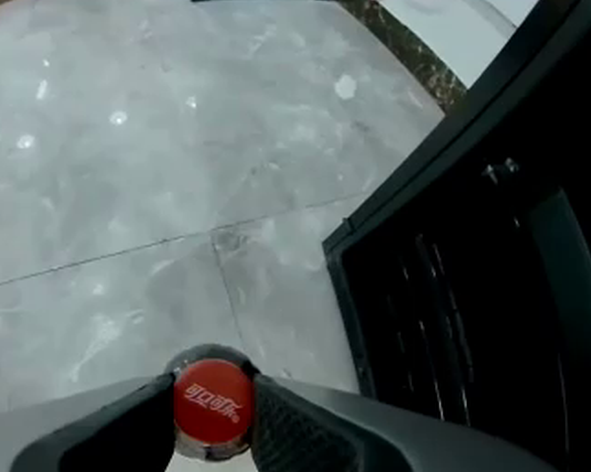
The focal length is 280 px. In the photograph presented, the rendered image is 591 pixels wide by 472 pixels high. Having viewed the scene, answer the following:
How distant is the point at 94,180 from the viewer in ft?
1.231

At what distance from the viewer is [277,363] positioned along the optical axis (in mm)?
354

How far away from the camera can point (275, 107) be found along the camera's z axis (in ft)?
1.801

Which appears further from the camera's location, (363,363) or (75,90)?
(75,90)

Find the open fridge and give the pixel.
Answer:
(584, 240)

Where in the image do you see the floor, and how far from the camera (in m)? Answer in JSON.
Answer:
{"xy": [90, 149], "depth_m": 0.395}

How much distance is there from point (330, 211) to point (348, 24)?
748 millimetres

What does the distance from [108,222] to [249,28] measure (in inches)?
26.18

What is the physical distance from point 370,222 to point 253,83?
0.442 meters

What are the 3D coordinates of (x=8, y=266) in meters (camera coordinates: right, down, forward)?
(-0.434, 0.045, 0.277)

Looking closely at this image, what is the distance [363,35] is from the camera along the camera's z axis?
806 millimetres

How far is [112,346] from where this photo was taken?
29.4 centimetres

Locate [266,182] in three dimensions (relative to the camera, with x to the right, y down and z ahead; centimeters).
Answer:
(-4.7, -9.2, 46.4)

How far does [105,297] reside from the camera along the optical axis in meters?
0.316

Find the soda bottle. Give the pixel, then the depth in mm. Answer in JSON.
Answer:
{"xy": [213, 408], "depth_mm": 88}

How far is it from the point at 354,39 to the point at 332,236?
72.8cm

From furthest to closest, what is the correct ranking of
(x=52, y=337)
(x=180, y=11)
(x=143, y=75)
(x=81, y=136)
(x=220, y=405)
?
(x=180, y=11) > (x=143, y=75) > (x=81, y=136) > (x=52, y=337) > (x=220, y=405)

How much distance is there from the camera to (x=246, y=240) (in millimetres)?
412

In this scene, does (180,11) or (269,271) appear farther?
(180,11)

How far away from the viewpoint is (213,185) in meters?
0.434
